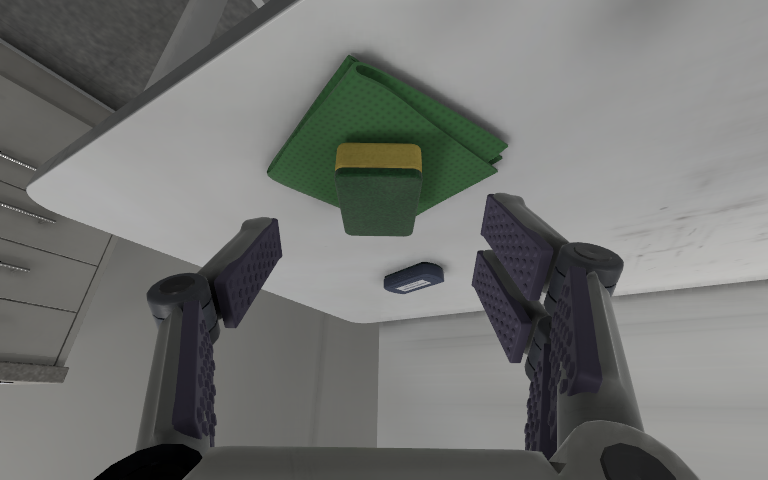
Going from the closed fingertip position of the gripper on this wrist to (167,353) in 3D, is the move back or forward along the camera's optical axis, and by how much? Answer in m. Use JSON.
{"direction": "back", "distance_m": 0.061}

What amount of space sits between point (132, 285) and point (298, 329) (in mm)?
1180

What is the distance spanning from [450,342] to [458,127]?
2.033ft

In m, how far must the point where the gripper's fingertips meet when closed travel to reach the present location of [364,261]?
0.376

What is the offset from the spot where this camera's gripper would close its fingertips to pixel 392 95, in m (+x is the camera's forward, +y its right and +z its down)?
(0.087, 0.007, -0.102)

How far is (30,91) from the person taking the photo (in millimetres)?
996

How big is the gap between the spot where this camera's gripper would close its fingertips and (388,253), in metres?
0.346

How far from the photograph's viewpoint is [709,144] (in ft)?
0.891

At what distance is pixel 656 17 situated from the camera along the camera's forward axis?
0.184 m

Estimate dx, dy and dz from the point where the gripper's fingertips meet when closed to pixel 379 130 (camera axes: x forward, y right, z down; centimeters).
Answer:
(11.7, -0.2, -8.8)

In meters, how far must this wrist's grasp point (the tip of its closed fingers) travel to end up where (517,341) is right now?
0.058

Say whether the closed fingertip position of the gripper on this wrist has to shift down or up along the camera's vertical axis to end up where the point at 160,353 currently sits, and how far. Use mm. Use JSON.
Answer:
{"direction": "down", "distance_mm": 21}

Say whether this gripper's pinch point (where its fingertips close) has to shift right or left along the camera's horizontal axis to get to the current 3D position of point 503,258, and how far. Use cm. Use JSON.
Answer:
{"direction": "right", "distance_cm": 4.3}

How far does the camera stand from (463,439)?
67.3 cm

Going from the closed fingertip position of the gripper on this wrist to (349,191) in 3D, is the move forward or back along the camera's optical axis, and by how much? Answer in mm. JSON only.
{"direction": "forward", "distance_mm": 119}

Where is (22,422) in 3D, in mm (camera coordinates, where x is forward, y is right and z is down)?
(1185, -1316, 665)

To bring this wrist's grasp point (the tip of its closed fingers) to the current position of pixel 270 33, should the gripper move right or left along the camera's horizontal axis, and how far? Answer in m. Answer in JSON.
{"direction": "left", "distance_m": 0.066}

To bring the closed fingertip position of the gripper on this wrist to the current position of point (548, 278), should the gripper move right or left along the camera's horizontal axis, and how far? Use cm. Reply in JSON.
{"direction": "right", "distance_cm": 5.2}

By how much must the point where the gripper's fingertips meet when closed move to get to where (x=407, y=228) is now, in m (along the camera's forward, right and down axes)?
(0.169, 0.023, -0.016)

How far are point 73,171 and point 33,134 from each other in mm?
964
